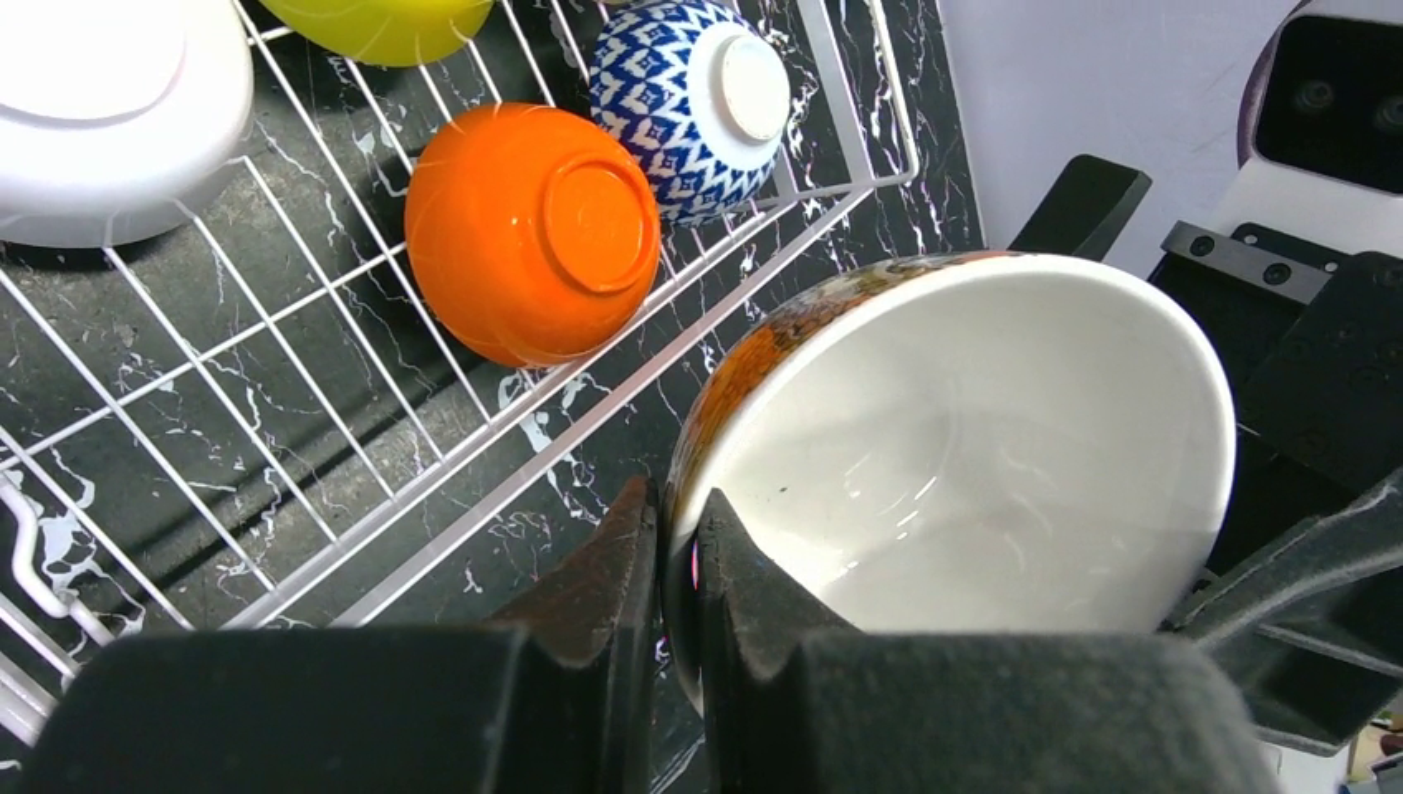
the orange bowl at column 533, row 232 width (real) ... 10 centimetres
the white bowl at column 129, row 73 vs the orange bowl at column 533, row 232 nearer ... The white bowl
